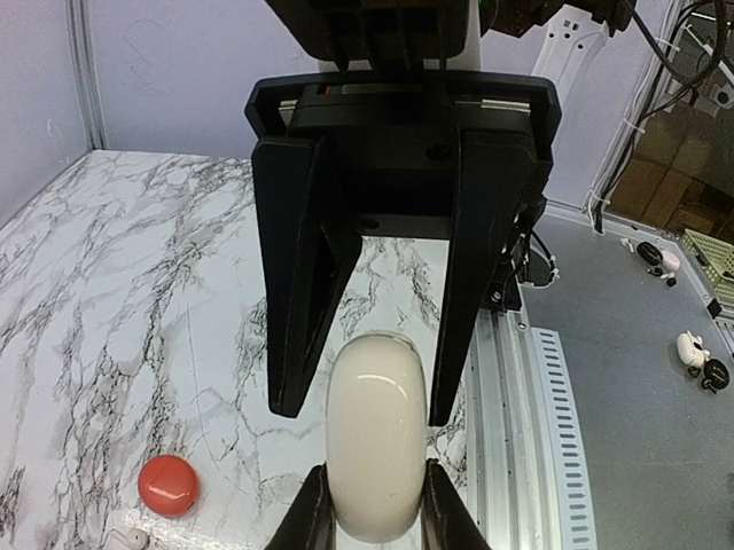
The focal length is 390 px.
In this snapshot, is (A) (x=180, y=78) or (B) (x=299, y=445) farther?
(A) (x=180, y=78)

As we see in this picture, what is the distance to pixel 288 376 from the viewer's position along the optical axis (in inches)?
4.31

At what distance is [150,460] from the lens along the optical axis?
0.245m

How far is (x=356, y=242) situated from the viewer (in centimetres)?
15.6

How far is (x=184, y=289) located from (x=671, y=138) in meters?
2.795

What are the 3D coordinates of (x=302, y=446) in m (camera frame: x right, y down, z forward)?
(-0.059, 0.133, 0.294)

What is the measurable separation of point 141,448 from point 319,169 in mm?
290

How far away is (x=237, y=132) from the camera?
25.35 inches

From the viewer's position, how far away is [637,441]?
0.329 m

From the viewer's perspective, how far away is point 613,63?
0.477 m

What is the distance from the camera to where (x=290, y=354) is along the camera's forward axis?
4.34 inches

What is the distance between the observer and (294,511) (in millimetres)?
69

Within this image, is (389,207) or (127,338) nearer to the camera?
(389,207)

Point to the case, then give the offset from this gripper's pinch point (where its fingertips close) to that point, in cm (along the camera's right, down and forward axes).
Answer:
(373, 441), offset (-0.1, -1.9, -1.5)

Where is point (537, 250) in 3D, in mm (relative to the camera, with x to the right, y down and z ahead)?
(243, -49, 543)

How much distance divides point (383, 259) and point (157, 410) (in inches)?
12.03

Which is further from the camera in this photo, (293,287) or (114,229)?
(114,229)

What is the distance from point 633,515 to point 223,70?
834 millimetres
